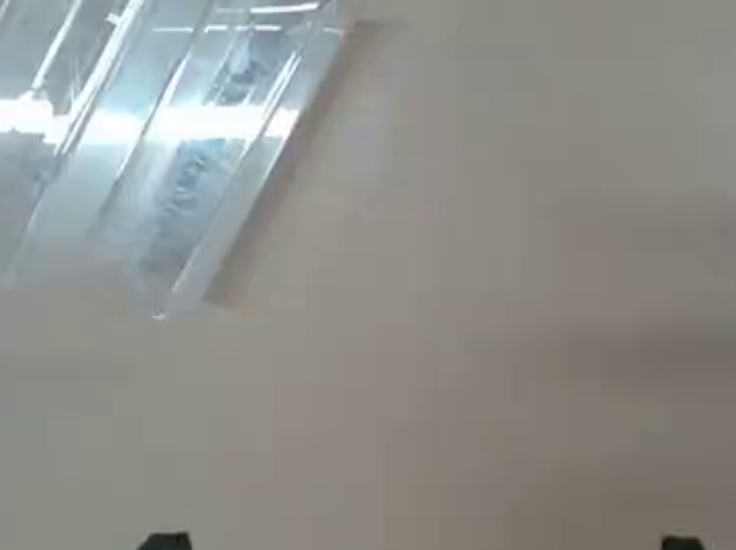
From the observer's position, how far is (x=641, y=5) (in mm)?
537

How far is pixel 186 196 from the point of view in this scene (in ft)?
1.93

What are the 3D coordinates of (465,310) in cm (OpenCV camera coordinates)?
(7.3, 2.6, 58.1)

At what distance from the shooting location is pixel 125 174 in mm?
589

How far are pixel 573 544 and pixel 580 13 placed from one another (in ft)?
1.30

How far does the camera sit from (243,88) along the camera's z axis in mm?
571

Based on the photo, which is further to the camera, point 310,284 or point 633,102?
point 310,284

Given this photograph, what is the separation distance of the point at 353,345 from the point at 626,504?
0.24 m

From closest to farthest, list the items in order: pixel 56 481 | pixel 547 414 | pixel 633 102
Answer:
pixel 633 102, pixel 547 414, pixel 56 481

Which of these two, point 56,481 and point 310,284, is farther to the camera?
point 56,481

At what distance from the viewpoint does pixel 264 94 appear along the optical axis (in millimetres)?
571

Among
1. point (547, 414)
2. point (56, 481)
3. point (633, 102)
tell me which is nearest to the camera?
point (633, 102)

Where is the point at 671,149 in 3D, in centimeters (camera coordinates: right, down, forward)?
(21.7, -9.0, 54.6)

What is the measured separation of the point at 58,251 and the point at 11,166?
68 millimetres

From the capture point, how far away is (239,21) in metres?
0.56

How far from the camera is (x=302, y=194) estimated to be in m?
0.59

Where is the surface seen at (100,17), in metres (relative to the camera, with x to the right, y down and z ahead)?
(-0.181, -0.177, 0.572)

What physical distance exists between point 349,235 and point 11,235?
0.24 metres

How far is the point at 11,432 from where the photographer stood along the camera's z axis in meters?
0.64

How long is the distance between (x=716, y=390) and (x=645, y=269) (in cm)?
10.7

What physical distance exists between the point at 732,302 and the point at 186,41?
0.43 metres

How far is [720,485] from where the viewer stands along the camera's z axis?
570 mm

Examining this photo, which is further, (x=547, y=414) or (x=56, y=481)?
(x=56, y=481)
